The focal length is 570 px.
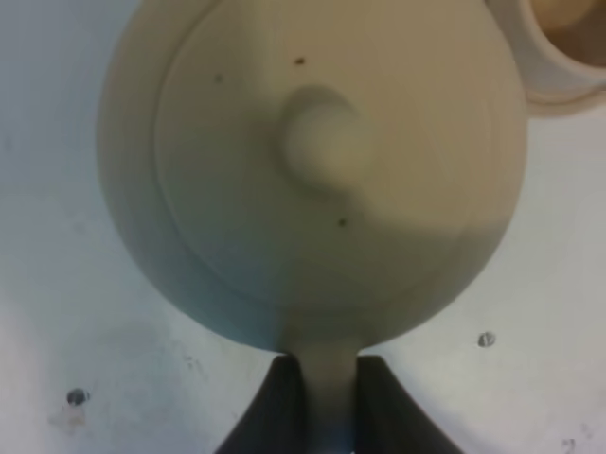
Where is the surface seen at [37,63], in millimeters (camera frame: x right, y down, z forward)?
(-98, -60, 210)

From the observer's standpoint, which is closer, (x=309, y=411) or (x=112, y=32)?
(x=309, y=411)

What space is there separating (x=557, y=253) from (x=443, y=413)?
3.07 inches

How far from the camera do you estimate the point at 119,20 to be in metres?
0.21

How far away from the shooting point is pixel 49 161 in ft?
0.71

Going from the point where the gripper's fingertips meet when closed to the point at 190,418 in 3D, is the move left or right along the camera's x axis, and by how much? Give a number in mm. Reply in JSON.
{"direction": "left", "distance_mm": 50}

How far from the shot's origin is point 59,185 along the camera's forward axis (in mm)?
217

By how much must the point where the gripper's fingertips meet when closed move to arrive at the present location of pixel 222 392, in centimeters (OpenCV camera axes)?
(-3.7, 3.5, 10.7)

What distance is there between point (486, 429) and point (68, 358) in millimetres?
169

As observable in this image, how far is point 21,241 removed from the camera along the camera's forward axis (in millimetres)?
220

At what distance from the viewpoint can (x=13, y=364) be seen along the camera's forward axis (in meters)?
0.23

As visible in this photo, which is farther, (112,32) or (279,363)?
(112,32)

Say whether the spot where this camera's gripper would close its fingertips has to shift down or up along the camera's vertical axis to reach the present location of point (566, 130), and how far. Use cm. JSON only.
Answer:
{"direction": "up", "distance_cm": 6.8}

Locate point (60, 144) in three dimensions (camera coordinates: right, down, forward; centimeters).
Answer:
(-9.2, -3.2, 21.4)

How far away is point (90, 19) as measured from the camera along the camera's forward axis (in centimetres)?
20.7

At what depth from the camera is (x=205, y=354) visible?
0.23m

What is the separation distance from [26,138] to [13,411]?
0.354 ft

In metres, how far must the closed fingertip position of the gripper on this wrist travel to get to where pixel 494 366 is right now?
0.13

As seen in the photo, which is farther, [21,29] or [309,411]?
[21,29]

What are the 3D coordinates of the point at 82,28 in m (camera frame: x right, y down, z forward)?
(-0.081, -0.073, 0.208)

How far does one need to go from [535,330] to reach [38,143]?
0.20m

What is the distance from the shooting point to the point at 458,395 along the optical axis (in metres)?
0.23

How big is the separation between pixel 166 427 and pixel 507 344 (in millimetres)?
141

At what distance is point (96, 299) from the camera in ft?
0.73
